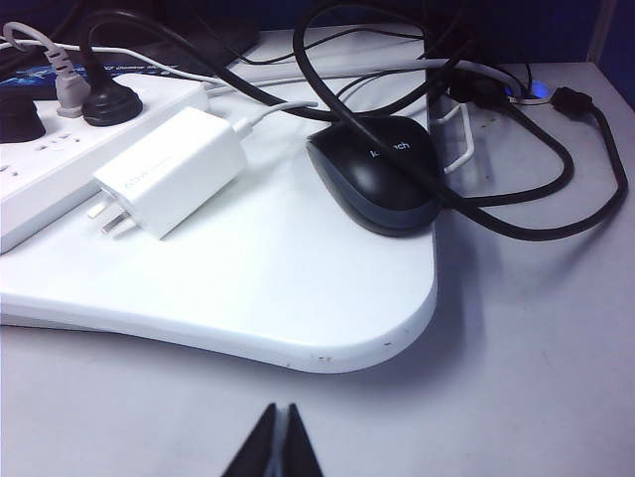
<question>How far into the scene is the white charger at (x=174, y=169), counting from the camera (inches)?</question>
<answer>~9.2in</answer>
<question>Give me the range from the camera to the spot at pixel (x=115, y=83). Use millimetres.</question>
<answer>~298mm</answer>
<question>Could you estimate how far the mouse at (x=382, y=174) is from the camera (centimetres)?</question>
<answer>~22.3cm</answer>
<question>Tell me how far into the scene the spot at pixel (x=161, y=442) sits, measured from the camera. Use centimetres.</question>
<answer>~21.5cm</answer>
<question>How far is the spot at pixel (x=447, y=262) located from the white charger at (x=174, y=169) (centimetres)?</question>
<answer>~17.8cm</answer>
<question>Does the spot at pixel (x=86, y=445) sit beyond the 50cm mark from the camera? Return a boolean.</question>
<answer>false</answer>
